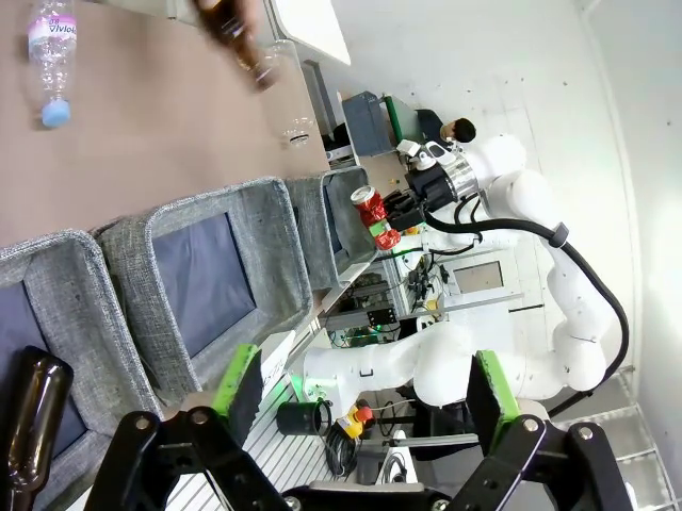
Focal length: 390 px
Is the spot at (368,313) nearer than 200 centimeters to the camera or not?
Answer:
nope
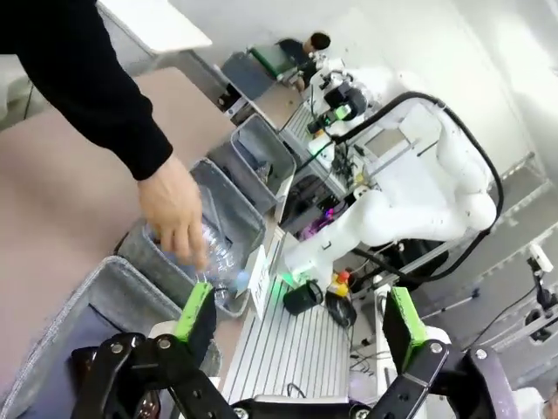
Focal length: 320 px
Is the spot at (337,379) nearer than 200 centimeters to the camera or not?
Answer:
yep
